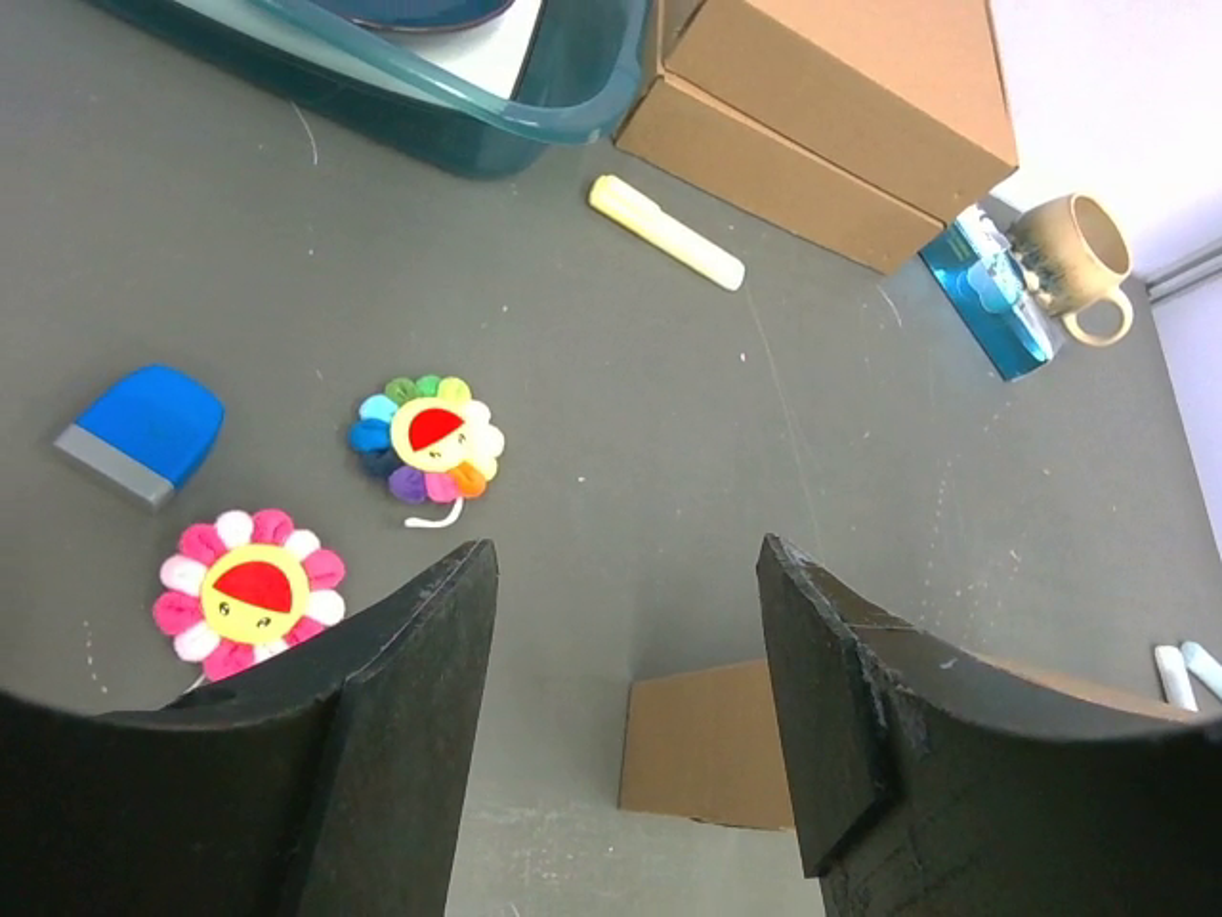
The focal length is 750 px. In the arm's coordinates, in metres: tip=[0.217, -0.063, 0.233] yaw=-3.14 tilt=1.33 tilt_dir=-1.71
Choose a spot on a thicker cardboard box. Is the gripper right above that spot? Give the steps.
Thicker cardboard box: at (888, 86)
Spot straight below the gripper: (385, 683)
Error right in the image ≈ 0.236 m
Error up in the image ≈ 0.367 m
Image right, in the arm's axes = (cos(yaw), sin(yaw)) = (cos(-3.14), sin(-3.14)) = (-1.000, -0.002)
Image up, in the arm's axes = (-sin(yaw), cos(yaw)) = (0.002, -1.000)
Move = error right × image right + error up × image up = 0.236 × (-1.000, -0.002) + 0.367 × (0.002, -1.000) = (-0.235, -0.367) m
Target = tip + move = (0.217, -0.063) + (-0.235, -0.367) = (-0.018, -0.430) m
Length of the move = √((-0.235)² + (-0.367)²) = 0.436 m
Lined up (within 0.02 m)? 0.436 ≥ 0.02, so no
